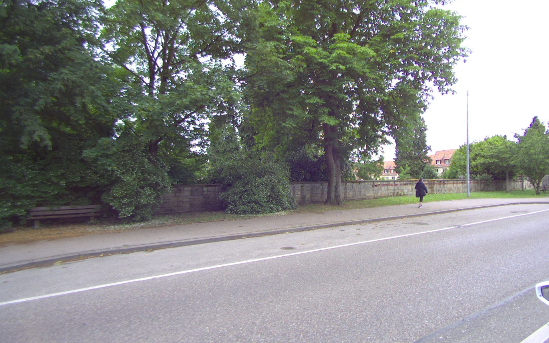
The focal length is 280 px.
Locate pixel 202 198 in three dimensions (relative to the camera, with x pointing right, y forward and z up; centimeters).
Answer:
(-375, 1425, -123)

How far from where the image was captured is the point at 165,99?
9382 mm

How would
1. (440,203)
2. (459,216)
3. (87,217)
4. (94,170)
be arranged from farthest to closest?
(440,203), (459,216), (94,170), (87,217)

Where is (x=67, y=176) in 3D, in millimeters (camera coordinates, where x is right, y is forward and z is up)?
(-7379, 9955, -85)

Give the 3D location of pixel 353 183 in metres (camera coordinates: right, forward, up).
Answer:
(5.37, 19.69, -0.68)

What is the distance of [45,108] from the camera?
10348mm

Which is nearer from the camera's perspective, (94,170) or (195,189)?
(94,170)

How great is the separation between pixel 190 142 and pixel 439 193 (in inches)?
795

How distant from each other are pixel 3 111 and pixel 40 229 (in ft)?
15.0

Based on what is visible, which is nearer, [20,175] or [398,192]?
[20,175]

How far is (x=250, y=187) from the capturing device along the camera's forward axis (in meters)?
12.9

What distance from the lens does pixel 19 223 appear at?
9.18m

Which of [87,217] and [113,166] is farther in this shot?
[87,217]

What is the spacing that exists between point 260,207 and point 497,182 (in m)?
36.3

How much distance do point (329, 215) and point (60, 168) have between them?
9.90 m

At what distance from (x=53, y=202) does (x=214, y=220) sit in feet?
18.6

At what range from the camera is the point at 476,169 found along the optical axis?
1322 inches

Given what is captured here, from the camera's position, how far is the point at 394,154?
200 ft

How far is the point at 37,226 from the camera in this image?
9007mm

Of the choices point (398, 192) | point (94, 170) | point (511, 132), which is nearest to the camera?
point (94, 170)

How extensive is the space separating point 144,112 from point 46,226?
4.94 meters

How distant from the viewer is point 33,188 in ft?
31.3

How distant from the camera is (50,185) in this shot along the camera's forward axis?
32.0 ft
